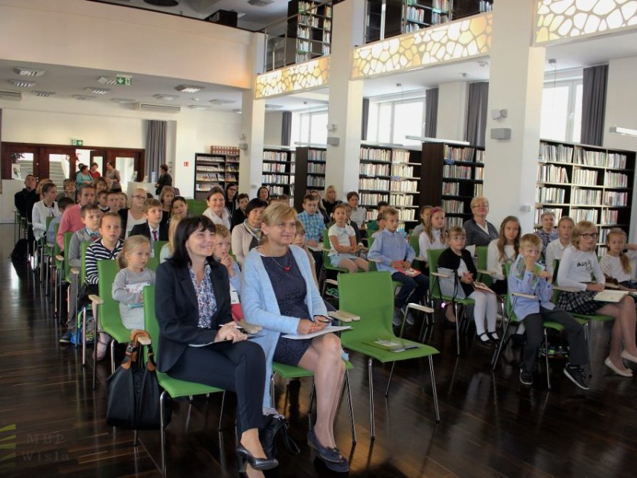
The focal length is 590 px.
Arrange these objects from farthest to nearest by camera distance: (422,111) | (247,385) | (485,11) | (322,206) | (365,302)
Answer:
(422,111) → (322,206) → (485,11) → (365,302) → (247,385)

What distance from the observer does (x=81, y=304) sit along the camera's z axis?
15.3 feet

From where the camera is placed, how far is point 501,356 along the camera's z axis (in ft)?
17.9

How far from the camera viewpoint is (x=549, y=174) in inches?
353

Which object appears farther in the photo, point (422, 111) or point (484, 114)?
point (422, 111)

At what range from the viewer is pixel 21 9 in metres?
10.7

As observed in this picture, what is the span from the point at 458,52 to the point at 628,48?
3.47 metres

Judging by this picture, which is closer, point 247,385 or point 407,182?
point 247,385

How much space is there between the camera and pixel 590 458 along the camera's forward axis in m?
3.43

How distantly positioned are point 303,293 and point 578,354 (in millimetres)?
2511

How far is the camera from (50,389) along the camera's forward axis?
409 centimetres

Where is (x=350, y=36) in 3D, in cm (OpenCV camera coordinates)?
(56, -350, 1023)

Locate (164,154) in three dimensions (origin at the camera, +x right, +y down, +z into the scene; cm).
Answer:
(-513, -282, 1976)

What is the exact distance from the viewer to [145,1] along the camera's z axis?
16.2m

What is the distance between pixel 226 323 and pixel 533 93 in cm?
545

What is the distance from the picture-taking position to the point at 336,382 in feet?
10.4

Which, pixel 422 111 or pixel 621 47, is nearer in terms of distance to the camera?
pixel 621 47

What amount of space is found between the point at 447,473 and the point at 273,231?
1.61 meters

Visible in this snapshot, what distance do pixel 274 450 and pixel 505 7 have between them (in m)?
6.30

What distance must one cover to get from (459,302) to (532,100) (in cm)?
305

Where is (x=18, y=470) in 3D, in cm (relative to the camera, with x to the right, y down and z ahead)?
(-151, 117, 299)

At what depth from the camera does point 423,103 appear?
15112mm

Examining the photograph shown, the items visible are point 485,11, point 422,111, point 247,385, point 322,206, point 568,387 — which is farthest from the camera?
point 422,111
